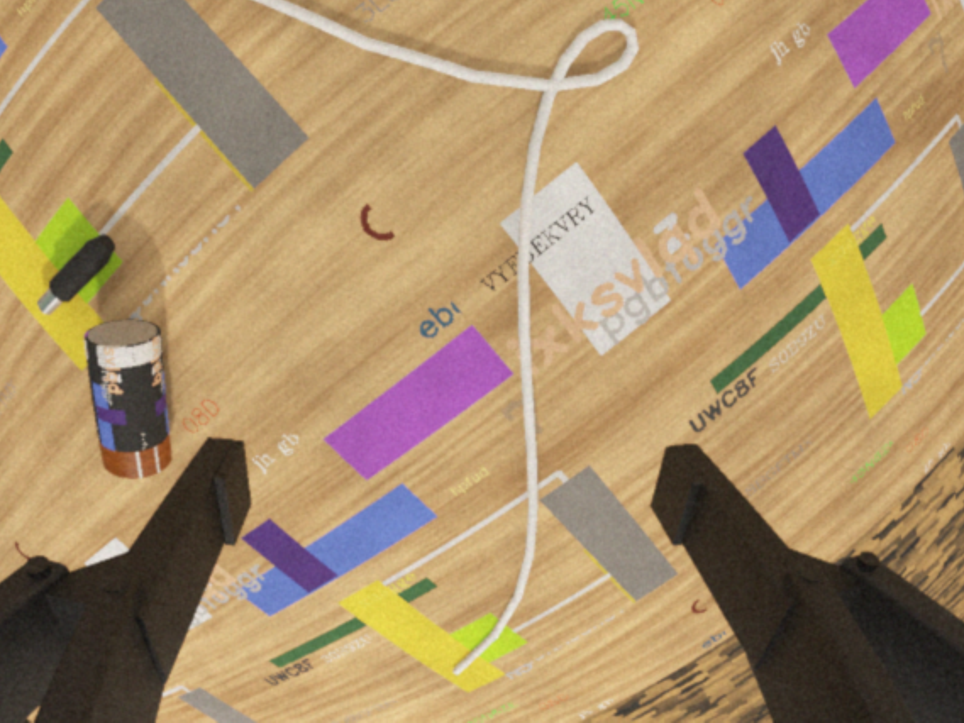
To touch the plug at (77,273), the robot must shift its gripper 15 centimetres to the left, 3 centimetres up and 10 centimetres forward.
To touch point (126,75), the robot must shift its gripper 13 centimetres to the left, 11 centimetres up and 11 centimetres forward.
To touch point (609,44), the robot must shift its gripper 7 centimetres to the right, 11 centimetres up and 11 centimetres forward.
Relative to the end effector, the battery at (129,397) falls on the left.
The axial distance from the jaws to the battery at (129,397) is 8 centimetres.
